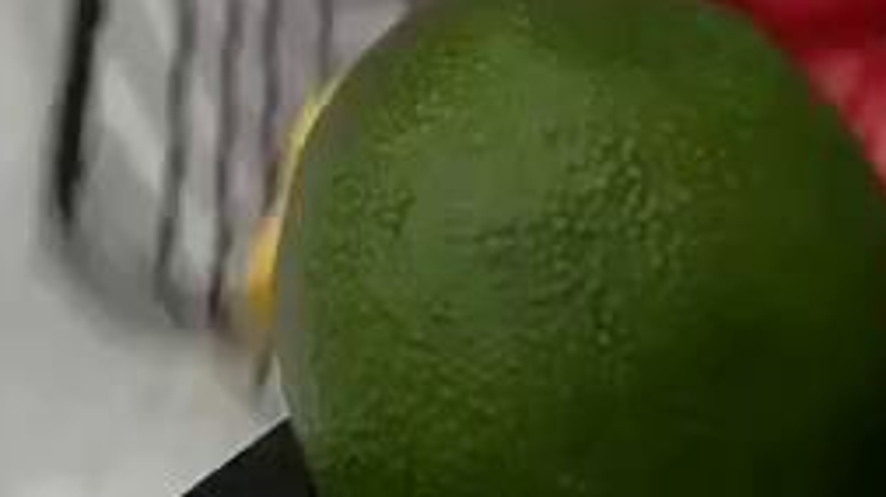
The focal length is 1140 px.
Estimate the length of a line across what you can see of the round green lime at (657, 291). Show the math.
Actual size ≈ 4.4 cm
Edges: (316, 481), (873, 172)
Size in the image = √((873 - 316)² + (481 - 172)²) = 637 px
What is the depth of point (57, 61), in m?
0.31
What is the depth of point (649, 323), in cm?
6.7
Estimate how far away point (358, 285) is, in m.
0.07
